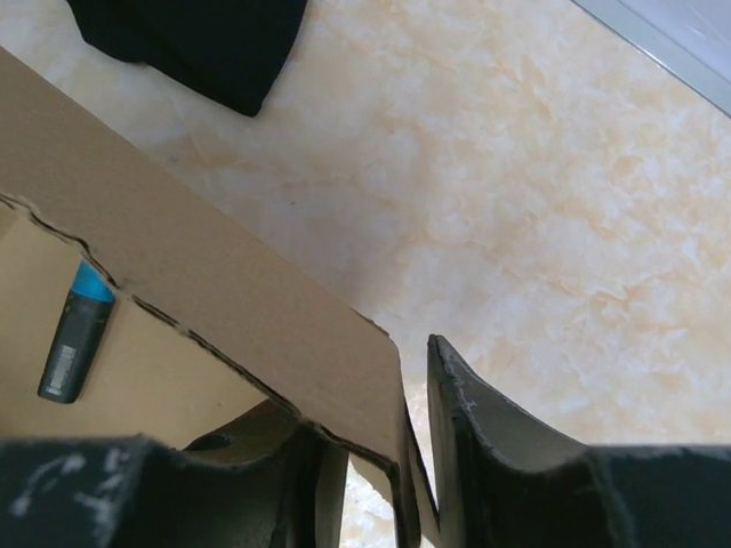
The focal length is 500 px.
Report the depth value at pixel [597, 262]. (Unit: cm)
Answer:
Approximately 35.6 cm.
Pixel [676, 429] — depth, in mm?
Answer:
Approximately 354 mm.
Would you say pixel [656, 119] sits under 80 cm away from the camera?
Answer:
Yes.
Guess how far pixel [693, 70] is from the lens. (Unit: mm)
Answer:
Approximately 359 mm.
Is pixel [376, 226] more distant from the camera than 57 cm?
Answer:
No.
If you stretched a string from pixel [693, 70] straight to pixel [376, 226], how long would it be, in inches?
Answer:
Approximately 10.8 in.
